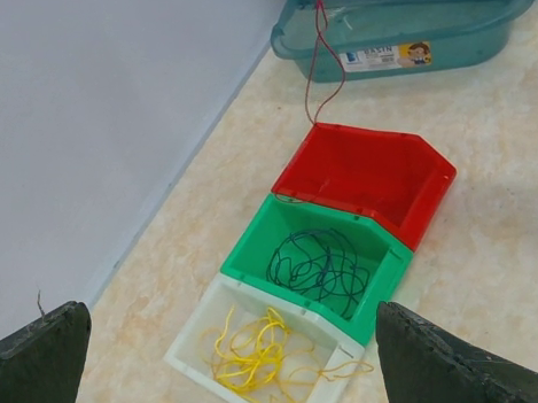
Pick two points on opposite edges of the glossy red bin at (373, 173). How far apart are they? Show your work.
True span ≈ 18.4 cm
Edges: (301, 146), (439, 203)
Span in the image = √((439 − 301)² + (203 − 146)²) = 149 px
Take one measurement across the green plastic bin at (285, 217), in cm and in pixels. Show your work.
True span ≈ 18.3 cm
Edges: (251, 223), (391, 294)
Span in the image = √((391 − 251)² + (294 − 223)²) = 157 px
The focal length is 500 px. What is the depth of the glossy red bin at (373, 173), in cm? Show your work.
Distance from the camera = focal length × true span / span in the image = 500 × 18.4 / 149 = 61.7 cm
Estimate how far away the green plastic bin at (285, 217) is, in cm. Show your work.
Distance from the camera = focal length × true span / span in the image = 500 × 18.3 / 157 = 58.3 cm
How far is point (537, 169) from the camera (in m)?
0.566
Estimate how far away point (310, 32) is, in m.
0.890
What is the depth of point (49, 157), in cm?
69.1
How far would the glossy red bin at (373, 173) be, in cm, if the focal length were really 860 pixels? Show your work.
Distance from the camera = focal length × true span / span in the image = 860 × 18.4 / 149 = 106.2 cm
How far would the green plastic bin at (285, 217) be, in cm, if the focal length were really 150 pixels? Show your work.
Distance from the camera = focal length × true span / span in the image = 150 × 18.3 / 157 = 17.5 cm
